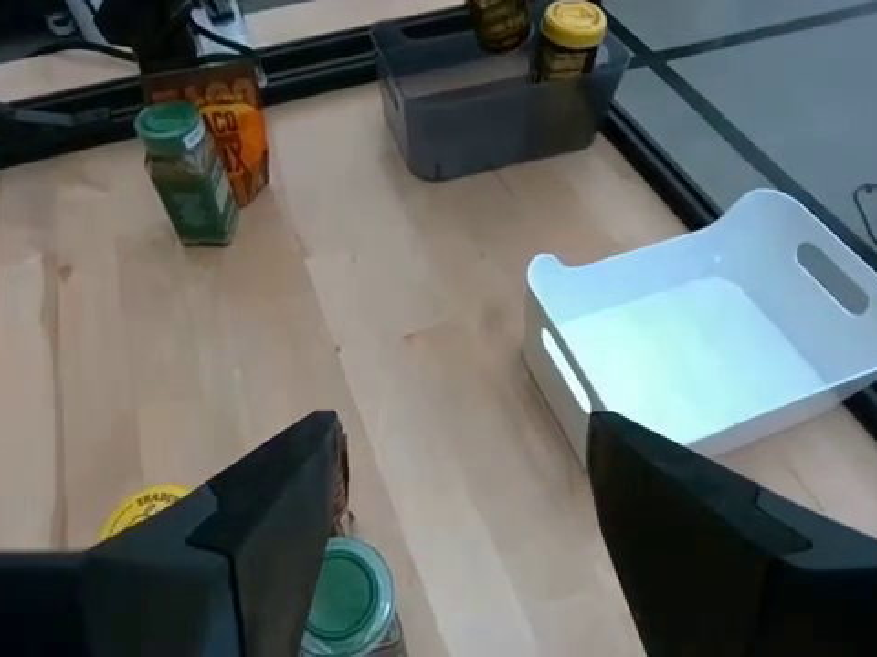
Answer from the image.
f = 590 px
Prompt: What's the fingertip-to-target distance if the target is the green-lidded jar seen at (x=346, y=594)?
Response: 14.9 cm

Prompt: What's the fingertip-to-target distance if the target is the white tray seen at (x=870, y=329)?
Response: 35.8 cm

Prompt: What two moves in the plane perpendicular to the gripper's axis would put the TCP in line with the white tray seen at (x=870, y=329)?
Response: right: 26.5 cm / down: 6.7 cm

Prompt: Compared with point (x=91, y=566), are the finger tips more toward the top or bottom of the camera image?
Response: top

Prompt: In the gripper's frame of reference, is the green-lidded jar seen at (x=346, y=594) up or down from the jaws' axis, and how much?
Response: down: 12.0 cm

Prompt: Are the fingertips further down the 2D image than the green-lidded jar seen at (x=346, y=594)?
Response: no

